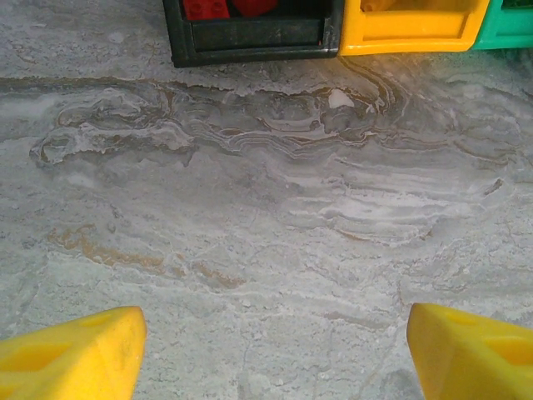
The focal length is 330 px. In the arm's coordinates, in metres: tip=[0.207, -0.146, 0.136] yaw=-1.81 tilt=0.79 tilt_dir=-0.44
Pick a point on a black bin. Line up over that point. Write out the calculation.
Black bin: at (250, 37)
Spot straight below the gripper: (236, 315)
Offset right in the image ≈ -0.001 m
Offset up in the image ≈ 0.179 m
Image right, in the arm's axes = (cos(yaw), sin(yaw)) = (cos(-1.81), sin(-1.81)) = (-0.237, -0.972)
Image up, in the arm's axes = (-sin(yaw), cos(yaw)) = (0.972, -0.237)
Move = offset right · image right + offset up · image up = -0.001 · (-0.237, -0.972) + 0.179 · (0.972, -0.237) = (0.174, -0.041) m
Target = tip + move = (0.207, -0.146) + (0.174, -0.041) = (0.381, -0.187) m
Distance to move = √(0.174² + (-0.041)²) = 0.179 m
Lined up before the move (within 0.02 m)? 0.179 ≥ 0.02, so no
